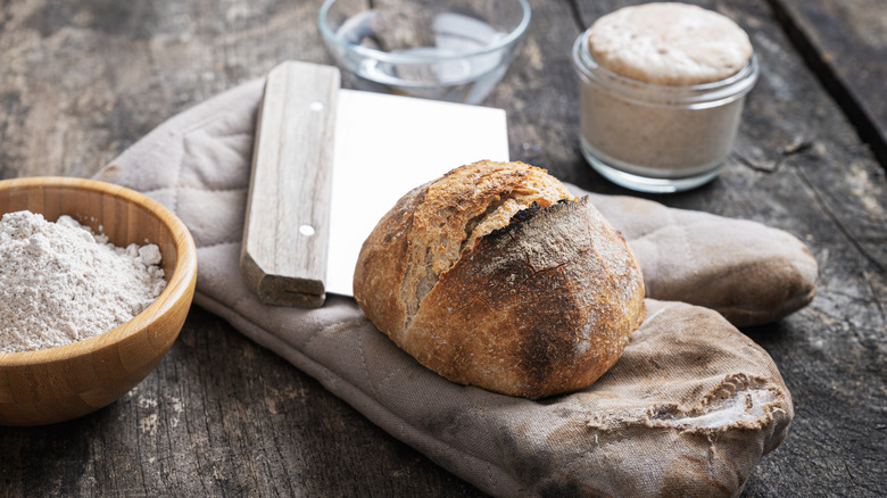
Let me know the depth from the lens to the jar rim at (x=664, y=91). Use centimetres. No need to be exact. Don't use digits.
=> Seventy-two centimetres.
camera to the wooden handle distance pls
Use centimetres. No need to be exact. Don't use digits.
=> Sixty-seven centimetres.
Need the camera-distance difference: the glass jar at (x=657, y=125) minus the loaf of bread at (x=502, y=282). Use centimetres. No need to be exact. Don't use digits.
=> Sixteen centimetres.
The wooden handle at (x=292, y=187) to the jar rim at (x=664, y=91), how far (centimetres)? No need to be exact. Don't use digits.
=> Twenty-two centimetres.
